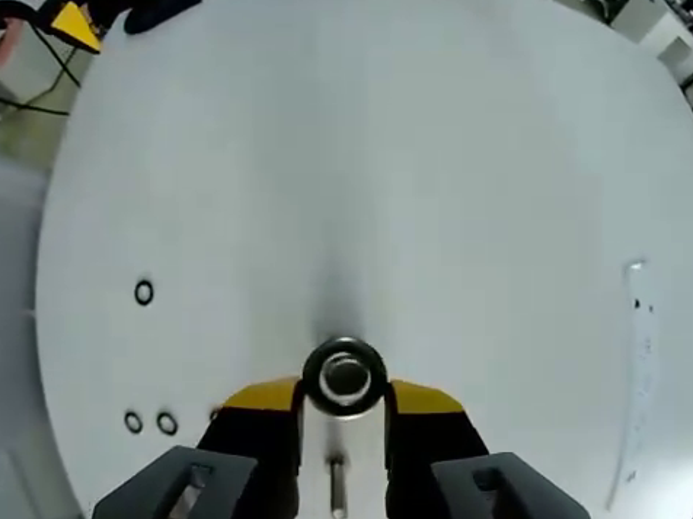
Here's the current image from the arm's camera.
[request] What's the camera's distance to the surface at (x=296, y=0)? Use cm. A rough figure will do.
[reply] That's 25 cm.
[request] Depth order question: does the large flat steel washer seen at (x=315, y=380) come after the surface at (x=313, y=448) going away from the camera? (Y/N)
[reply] N
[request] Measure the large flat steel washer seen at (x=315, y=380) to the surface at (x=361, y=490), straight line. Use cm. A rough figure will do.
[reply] approx 12 cm
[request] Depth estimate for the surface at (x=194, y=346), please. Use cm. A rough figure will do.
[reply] It's about 18 cm away.
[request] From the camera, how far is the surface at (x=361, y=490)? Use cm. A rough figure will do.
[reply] Roughly 17 cm.
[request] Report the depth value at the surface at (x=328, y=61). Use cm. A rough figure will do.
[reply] Close to 23 cm.
